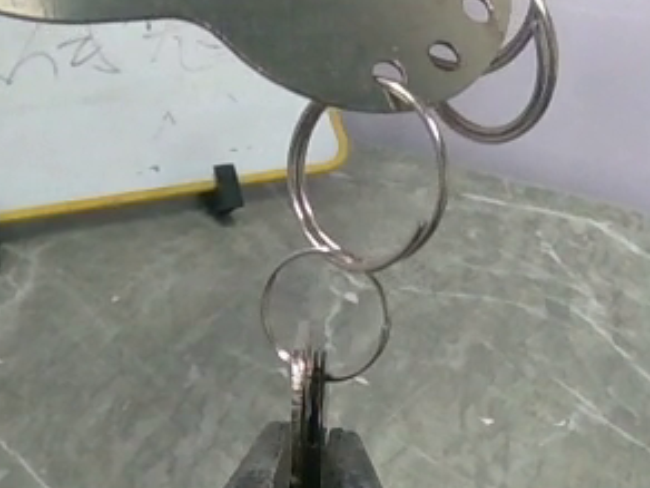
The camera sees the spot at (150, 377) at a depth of 436 mm.
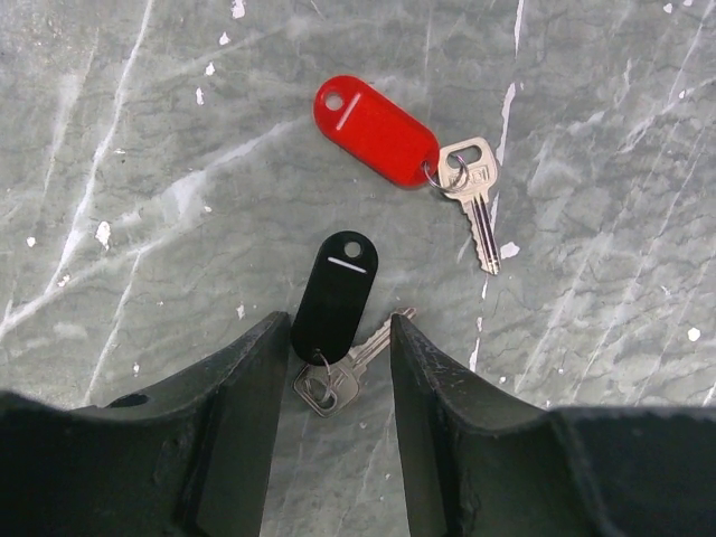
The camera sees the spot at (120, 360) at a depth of 142 mm.
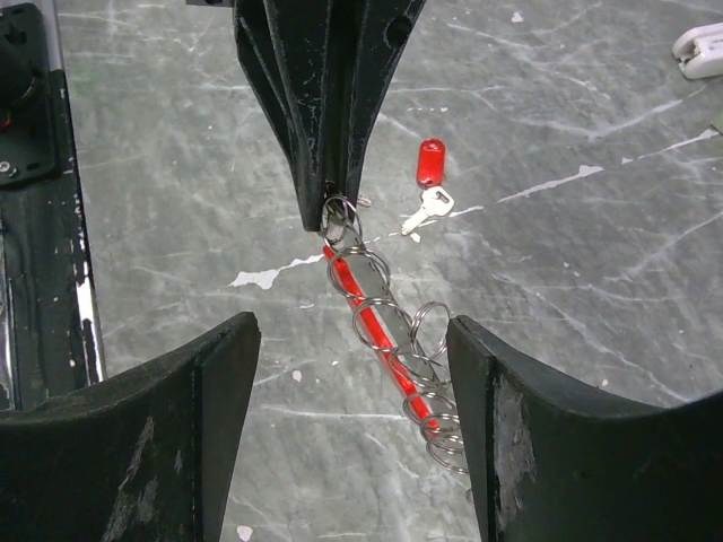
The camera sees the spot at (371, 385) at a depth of 322 mm.
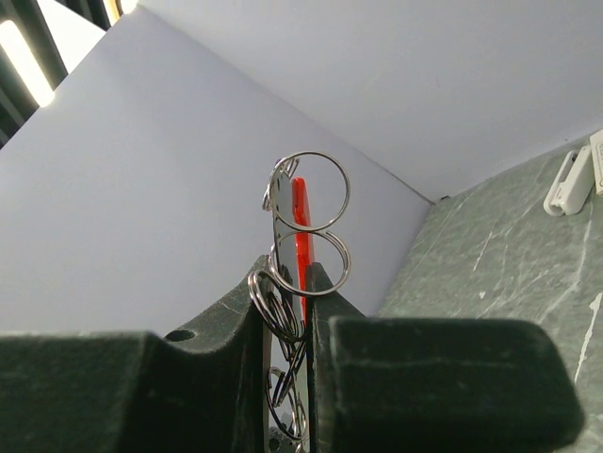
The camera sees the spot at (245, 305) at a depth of 96 mm.
